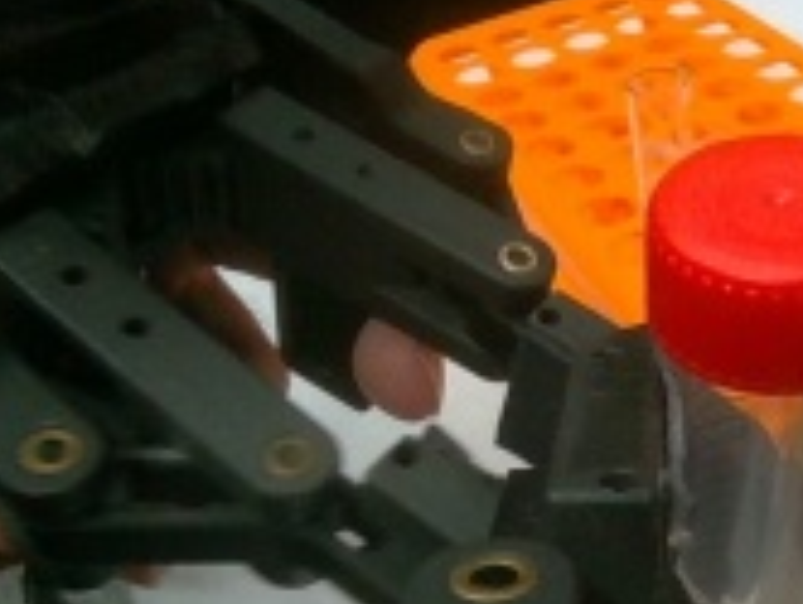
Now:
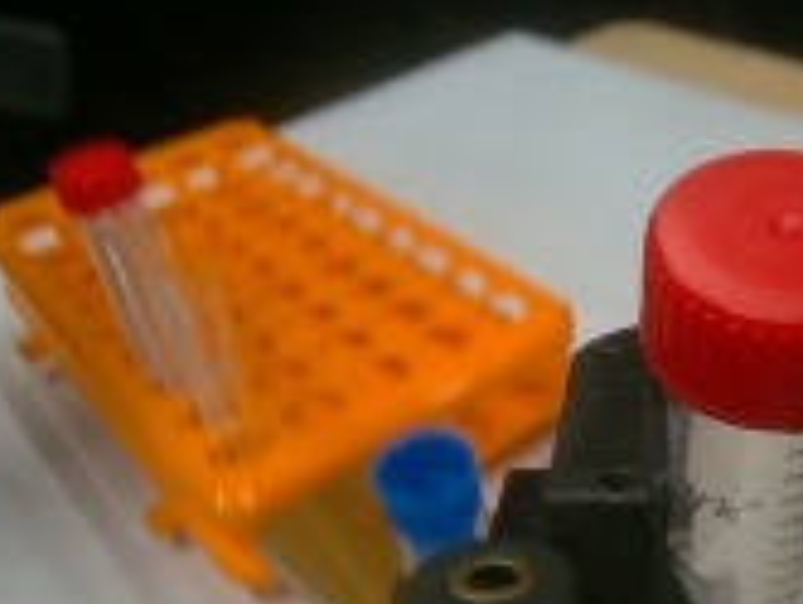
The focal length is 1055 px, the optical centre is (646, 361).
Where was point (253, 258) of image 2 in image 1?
[695, 122]
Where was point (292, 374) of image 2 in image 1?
hidden
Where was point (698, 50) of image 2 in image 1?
out of view
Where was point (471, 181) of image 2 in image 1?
out of view
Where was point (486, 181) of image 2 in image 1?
out of view
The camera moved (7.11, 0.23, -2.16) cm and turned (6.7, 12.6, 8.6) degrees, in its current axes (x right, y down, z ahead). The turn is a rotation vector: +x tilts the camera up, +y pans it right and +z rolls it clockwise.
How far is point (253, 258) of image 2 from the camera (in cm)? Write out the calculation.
In image 1: (695, 122)
Lens distortion: small
Corrected for the turn = (695, 122) rotated by (-6.7, -12.6, -8.6) degrees = (436, 259)
Shift in x = 436 − 253 = 183 px
Pixels from centre = 436 − 646 = -210 px
Depth = (focal length × move right − pixels from centre × move ahead) / shift = (1055 × 7.11 − (-210) × (-2.16)) / 183 = (7501.05 − 453.6) / 183 = 7047.45 / 183 = 38.5 cm
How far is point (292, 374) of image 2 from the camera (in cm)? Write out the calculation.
In image 1: hidden, so can't triangulate
Depth by eye ≈ 32.3 cm
